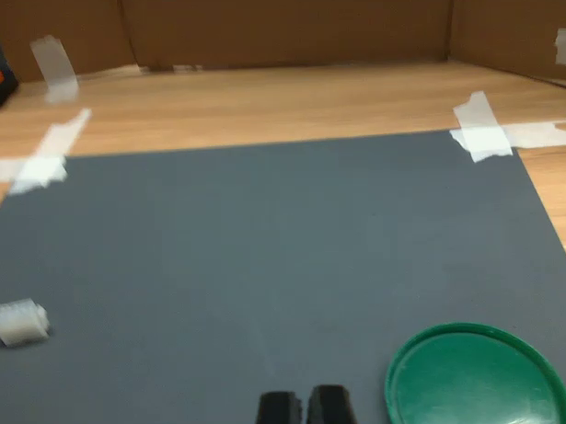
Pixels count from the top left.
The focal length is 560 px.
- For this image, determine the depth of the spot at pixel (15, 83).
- Relative to the camera, the spot at pixel (15, 83) sits at a depth of 23.1in.
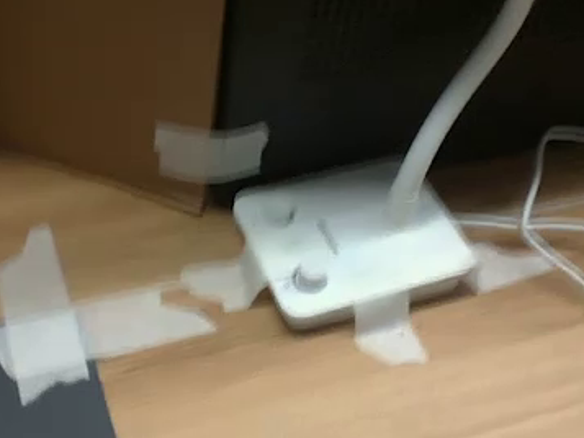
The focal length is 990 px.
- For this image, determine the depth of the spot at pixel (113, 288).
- Relative to the camera, the spot at pixel (113, 288) sits at a depth of 19.2in.
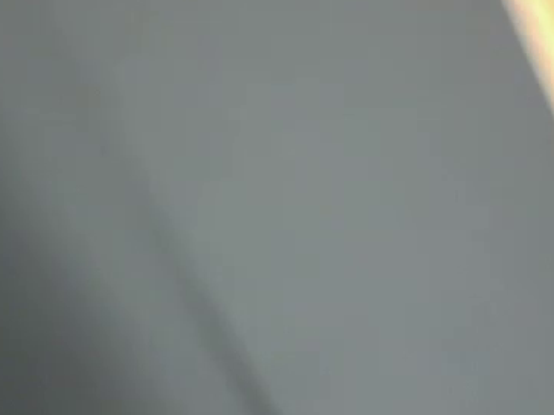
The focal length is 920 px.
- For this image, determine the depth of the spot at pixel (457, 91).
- Relative to the camera, the spot at pixel (457, 91) sits at a depth of 11.8in.
